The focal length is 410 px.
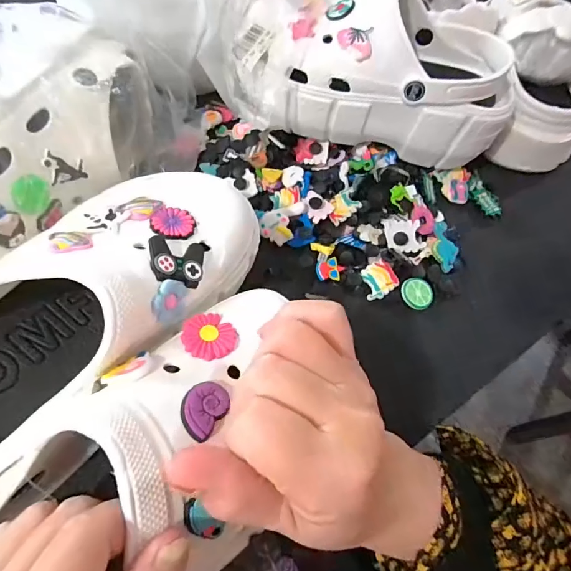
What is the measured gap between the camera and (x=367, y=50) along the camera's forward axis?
314mm

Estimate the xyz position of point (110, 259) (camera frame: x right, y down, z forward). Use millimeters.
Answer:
(-89, -14, 207)

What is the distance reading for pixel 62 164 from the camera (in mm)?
275

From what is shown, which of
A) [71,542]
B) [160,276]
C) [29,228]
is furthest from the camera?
[29,228]

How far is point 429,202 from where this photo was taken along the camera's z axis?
37.6 centimetres

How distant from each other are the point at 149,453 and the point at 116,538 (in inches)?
1.12

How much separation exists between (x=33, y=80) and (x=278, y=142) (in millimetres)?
204

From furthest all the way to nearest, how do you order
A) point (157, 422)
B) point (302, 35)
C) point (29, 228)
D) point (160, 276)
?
point (302, 35)
point (29, 228)
point (160, 276)
point (157, 422)

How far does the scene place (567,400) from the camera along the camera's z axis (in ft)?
3.907

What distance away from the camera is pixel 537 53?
0.364m

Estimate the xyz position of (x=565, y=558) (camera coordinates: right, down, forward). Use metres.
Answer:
(0.163, 0.158, 0.249)

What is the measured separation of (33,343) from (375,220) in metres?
0.270

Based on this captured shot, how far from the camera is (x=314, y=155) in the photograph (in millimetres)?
392

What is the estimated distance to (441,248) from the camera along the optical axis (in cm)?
34.6

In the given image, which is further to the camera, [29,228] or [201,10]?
[201,10]

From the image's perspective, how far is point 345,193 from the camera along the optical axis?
0.367 metres

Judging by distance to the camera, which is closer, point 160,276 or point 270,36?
point 160,276

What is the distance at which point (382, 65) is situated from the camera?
31.9cm

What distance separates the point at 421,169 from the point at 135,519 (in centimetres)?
35.9

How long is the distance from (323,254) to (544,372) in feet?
3.854

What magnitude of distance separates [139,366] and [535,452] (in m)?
1.206

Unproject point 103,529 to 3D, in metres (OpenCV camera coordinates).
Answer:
(-0.063, 0.085, 0.147)

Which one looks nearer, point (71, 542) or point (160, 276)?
point (71, 542)
